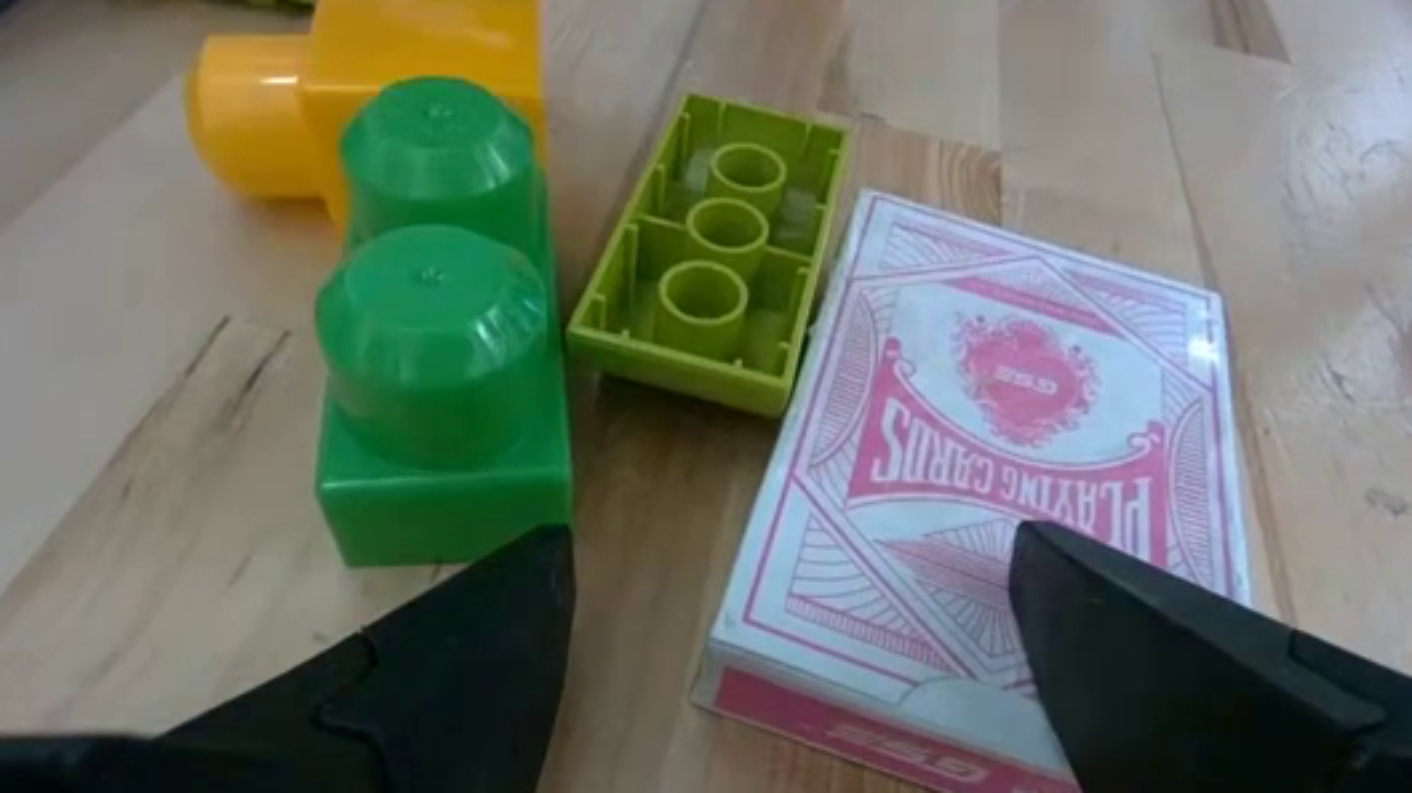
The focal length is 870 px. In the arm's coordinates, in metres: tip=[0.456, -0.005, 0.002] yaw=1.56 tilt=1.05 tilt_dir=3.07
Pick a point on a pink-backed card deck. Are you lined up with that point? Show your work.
Pink-backed card deck: pixel (1015, 460)
Spot straight below the gripper: (806, 564)
Error right in the picture ≈ 0.029 m
Error up in the picture ≈ 0.013 m
Picture right, in the arm's axes = (cos(yaw), sin(yaw)) = (cos(1.56), sin(1.56)) = (0.011, 1.000)
Picture up, in the arm's axes = (-sin(yaw), cos(yaw)) = (-1.000, 0.011)
Move = error right × picture right + error up × picture up = 0.029 × (0.011, 1.000) + 0.013 × (-1.000, 0.011) = (-0.013, 0.029) m
Target = tip + move = (0.456, -0.005) + (-0.013, 0.029) = (0.443, 0.024) m
Length of the move = √((-0.013)² + 0.029²) = 0.032 m
Lined up (within 0.02 m)? 0.032 ≥ 0.02, so no
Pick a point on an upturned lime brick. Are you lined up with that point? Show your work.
Upturned lime brick: pixel (719, 244)
Spot straight below the gripper: (806, 564)
Error right in the picture ≈ -0.012 m
Error up in the picture ≈ 0.051 m
Picture right, in the arm's axes = (cos(yaw), sin(yaw)) = (cos(1.56), sin(1.56)) = (0.011, 1.000)
Picture up, in the arm's axes = (-sin(yaw), cos(yaw)) = (-1.000, 0.011)
Move = error right × picture right + error up × picture up = -0.012 × (0.011, 1.000) + 0.051 × (-1.000, 0.011) = (-0.051, -0.011) m
Target = tip + move = (0.456, -0.005) + (-0.051, -0.011) = (0.405, -0.016) m
Length of the move = √((-0.051)² + (-0.011)²) = 0.052 m
Lined up (within 0.02 m)? 0.052 ≥ 0.02, so no
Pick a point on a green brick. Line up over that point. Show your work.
Green brick: pixel (444, 393)
Spot straight below the gripper: (806, 564)
Error right in the picture ≈ -0.044 m
Error up in the picture ≈ 0.009 m
Picture right, in the arm's axes = (cos(yaw), sin(yaw)) = (cos(1.56), sin(1.56)) = (0.011, 1.000)
Picture up, in the arm's axes = (-sin(yaw), cos(yaw)) = (-1.000, 0.011)
Move = error right × picture right + error up × picture up = -0.044 × (0.011, 1.000) + 0.009 × (-1.000, 0.011) = (-0.009, -0.044) m
Target = tip + move = (0.456, -0.005) + (-0.009, -0.044) = (0.447, -0.049) m
Length of the move = √((-0.009)² + (-0.044)²) = 0.045 m
Lined up before moving (within 0.02 m)? 0.045 ≥ 0.02, so no
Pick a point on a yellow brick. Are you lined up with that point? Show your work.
Yellow brick: pixel (375, 73)
Spot straight below the gripper: (806, 564)
Error right in the picture ≈ -0.066 m
Error up in the picture ≈ 0.067 m
Picture right, in the arm's axes = (cos(yaw), sin(yaw)) = (cos(1.56), sin(1.56)) = (0.011, 1.000)
Picture up, in the arm's axes = (-sin(yaw), cos(yaw)) = (-1.000, 0.011)
Move = error right × picture right + error up × picture up = -0.066 × (0.011, 1.000) + 0.067 × (-1.000, 0.011) = (-0.068, -0.065) m
Target = tip + move = (0.456, -0.005) + (-0.068, -0.065) = (0.388, -0.070) m
Length of the move = √((-0.068)² + (-0.065)²) = 0.094 m
Lined up (within 0.02 m)? 0.094 ≥ 0.02, so no
